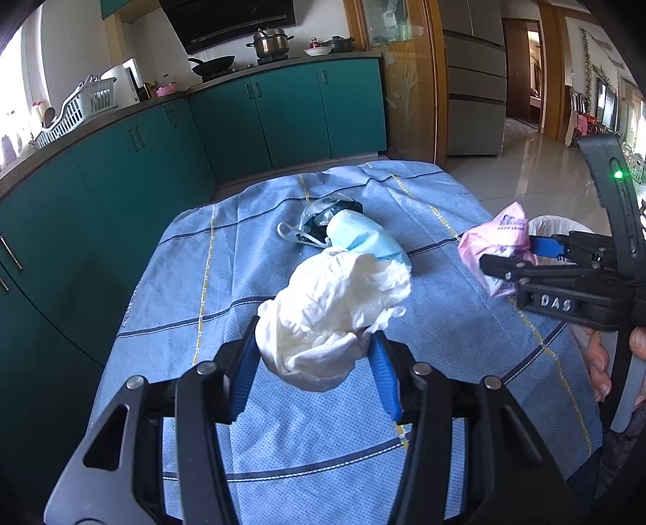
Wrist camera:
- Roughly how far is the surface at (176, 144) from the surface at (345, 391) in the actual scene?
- 1382 mm
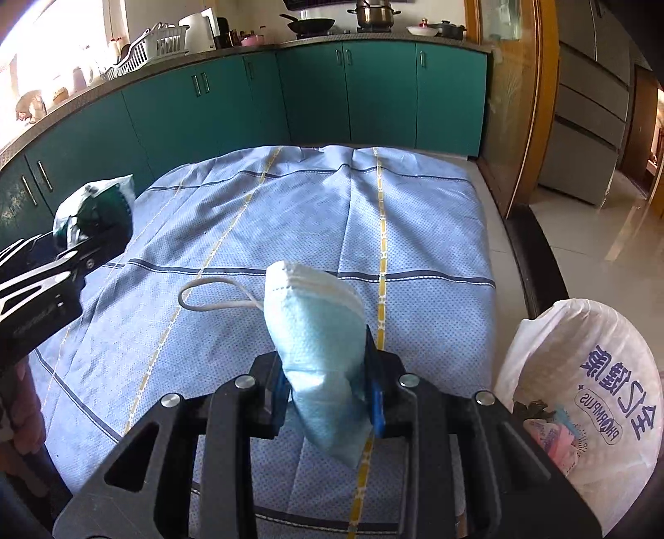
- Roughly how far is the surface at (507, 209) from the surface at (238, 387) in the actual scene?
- 1266 mm
